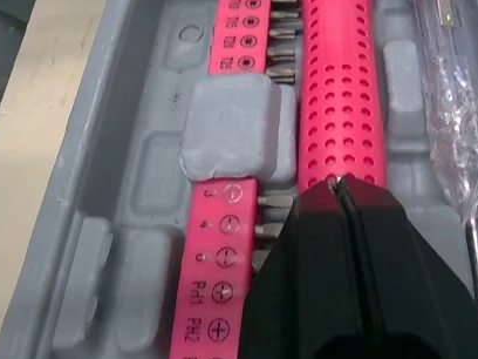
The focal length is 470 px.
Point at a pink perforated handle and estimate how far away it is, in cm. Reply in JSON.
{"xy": [342, 140], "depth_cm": 11.7}
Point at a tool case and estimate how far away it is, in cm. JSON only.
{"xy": [82, 354], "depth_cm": 10.7}
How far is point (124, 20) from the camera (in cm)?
14.3
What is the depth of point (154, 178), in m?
0.13
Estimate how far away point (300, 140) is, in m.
0.12
